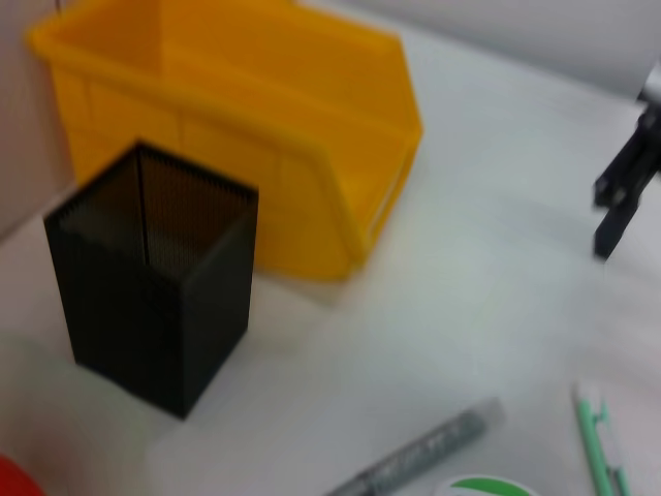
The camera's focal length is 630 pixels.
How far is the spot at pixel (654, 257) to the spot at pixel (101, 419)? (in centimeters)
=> approx. 41.7 cm
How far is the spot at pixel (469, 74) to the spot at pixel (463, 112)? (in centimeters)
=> approx. 7.3 cm
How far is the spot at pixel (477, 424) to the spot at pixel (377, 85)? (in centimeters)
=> approx. 23.6 cm
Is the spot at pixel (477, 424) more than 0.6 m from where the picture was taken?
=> nope
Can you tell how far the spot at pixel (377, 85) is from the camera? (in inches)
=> approx. 17.5 in
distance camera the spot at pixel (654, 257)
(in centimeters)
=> approx. 49.6 cm
